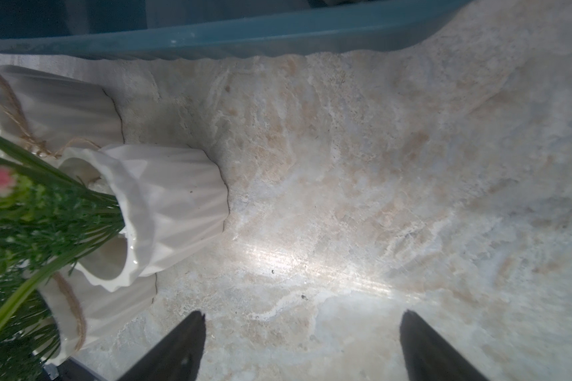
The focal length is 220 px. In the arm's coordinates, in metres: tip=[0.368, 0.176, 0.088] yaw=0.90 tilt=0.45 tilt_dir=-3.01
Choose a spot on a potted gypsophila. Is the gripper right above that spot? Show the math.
Potted gypsophila: pixel (58, 220)
Spot straight below the gripper: (345, 249)
Offset right in the picture: about -0.127 m
Offset up in the picture: about 0.035 m
Picture right, in the arm's axes = (cos(yaw), sin(yaw)) = (cos(0.90), sin(0.90)) = (0.622, 0.783)
Picture up, in the arm's axes = (-sin(yaw), cos(yaw)) = (-0.783, 0.622)
Move = offset right * picture right + offset up * picture up = -0.127 * (0.622, 0.783) + 0.035 * (-0.783, 0.622) = (-0.106, -0.078) m
Goal = tip + move = (0.368, 0.176) + (-0.106, -0.078) = (0.262, 0.098) m
Distance to move = sqrt((-0.106)^2 + (-0.078)^2) = 0.132 m
Lined up (within 0.02 m)? 0.132 >= 0.02, so no
